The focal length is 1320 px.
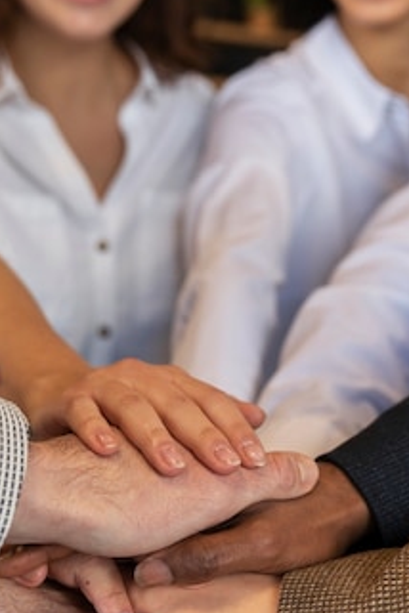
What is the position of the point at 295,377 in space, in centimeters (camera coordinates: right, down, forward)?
(10, 8, 143)

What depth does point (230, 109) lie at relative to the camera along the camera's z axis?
188 centimetres

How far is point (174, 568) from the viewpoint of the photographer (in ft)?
3.70

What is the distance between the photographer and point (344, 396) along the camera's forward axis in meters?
1.40

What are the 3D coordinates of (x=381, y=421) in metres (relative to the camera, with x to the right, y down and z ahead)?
(0.16, 0.11, 1.21)

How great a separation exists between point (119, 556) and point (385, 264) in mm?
559

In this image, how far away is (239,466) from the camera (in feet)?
3.73

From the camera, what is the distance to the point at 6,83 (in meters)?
1.81

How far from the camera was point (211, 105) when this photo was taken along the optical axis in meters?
2.01

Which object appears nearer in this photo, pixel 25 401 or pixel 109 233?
pixel 25 401

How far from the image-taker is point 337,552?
3.78 feet

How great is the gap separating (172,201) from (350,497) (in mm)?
811

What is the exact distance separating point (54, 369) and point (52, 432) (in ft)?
0.30

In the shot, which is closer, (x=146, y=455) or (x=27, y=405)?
(x=146, y=455)

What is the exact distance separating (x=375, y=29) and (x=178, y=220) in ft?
1.34

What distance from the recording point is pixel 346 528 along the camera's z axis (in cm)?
116

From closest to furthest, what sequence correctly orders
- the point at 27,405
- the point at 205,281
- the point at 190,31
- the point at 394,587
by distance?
the point at 394,587, the point at 27,405, the point at 205,281, the point at 190,31

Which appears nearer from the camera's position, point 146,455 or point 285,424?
point 146,455

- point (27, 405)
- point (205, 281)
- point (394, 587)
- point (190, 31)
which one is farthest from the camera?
point (190, 31)

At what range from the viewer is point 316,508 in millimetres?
1148

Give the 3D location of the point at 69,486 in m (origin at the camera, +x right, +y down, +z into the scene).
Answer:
(-0.11, 0.15, 1.09)

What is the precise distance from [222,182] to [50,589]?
28.3 inches

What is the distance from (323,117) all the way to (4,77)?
450mm
